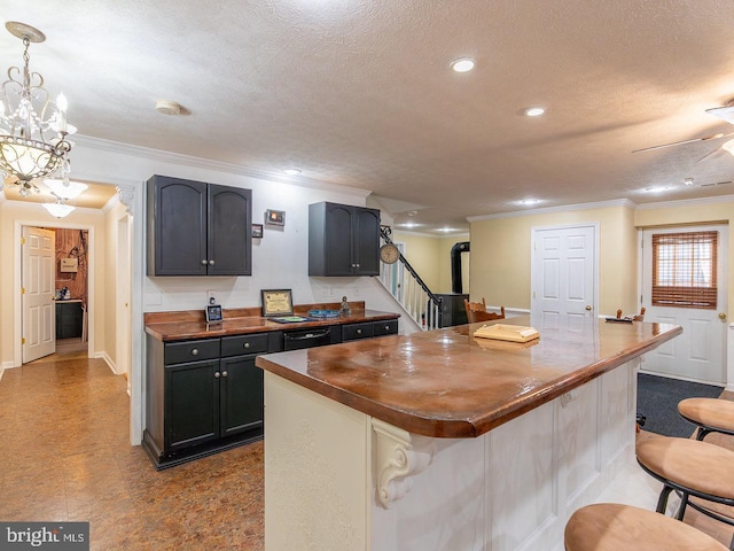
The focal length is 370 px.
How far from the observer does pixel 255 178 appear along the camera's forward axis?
3875 millimetres

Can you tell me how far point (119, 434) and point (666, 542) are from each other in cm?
382

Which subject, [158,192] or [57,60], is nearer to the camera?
[57,60]

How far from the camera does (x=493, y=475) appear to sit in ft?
4.78

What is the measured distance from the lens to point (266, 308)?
3881 mm

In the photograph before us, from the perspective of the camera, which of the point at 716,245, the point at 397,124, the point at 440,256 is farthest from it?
the point at 440,256

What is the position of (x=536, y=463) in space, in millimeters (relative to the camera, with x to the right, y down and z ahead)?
(749, 830, 1658)

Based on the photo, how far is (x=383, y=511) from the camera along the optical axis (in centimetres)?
110

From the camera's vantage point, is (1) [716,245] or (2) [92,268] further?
(2) [92,268]

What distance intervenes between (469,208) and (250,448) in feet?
14.9

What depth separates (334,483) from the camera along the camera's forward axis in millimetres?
1220

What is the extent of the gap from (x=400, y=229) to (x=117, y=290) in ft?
18.7

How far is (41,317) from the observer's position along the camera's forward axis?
6.06 m

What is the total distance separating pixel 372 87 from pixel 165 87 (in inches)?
45.5

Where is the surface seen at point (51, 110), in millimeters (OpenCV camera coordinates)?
(-1982, -1033, 2350)

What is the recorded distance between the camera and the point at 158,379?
2.88m

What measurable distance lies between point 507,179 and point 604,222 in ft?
7.26

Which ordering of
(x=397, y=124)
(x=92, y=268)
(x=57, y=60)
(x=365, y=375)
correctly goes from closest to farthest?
(x=365, y=375) → (x=57, y=60) → (x=397, y=124) → (x=92, y=268)

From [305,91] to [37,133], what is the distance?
2142mm

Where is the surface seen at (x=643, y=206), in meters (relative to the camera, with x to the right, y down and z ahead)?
(4.01, -1.00, 5.42)

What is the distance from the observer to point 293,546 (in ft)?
4.68

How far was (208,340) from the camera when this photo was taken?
2.92 meters

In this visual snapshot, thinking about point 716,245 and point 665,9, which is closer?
point 665,9
